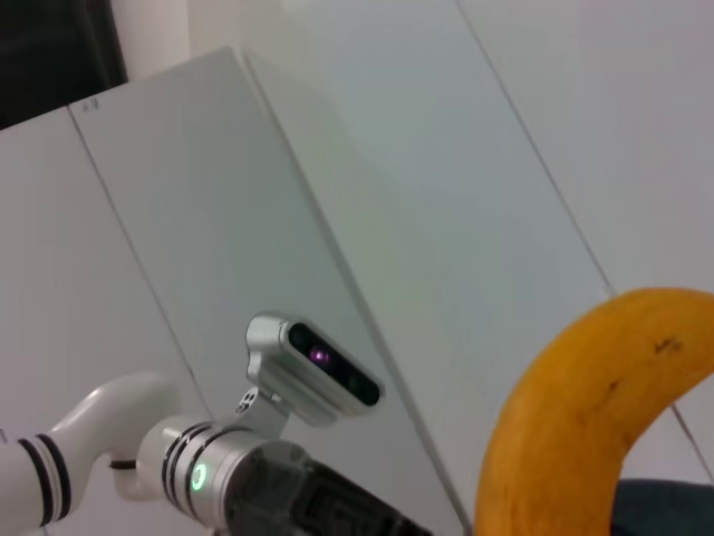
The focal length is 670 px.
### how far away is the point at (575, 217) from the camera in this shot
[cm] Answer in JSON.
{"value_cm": 60.2}

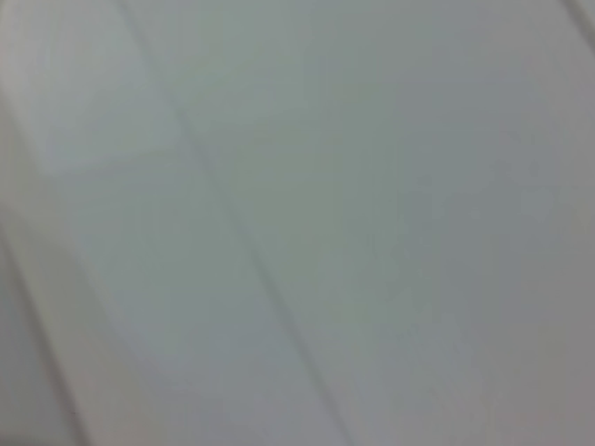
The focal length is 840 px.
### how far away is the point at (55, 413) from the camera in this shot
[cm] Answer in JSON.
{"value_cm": 146.3}

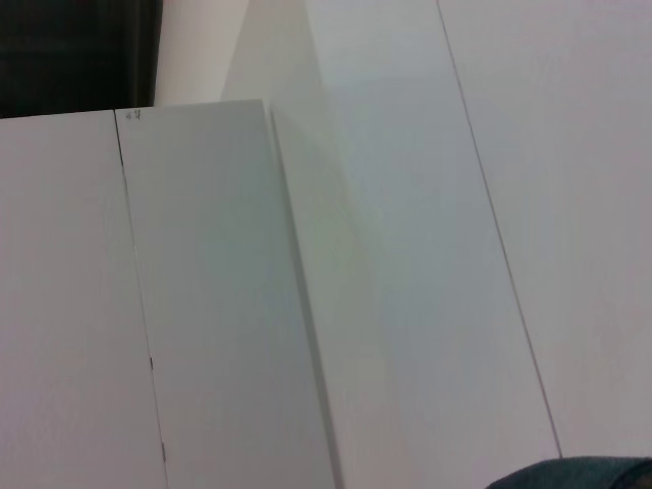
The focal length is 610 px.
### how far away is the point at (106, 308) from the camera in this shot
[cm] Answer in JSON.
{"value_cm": 145.6}

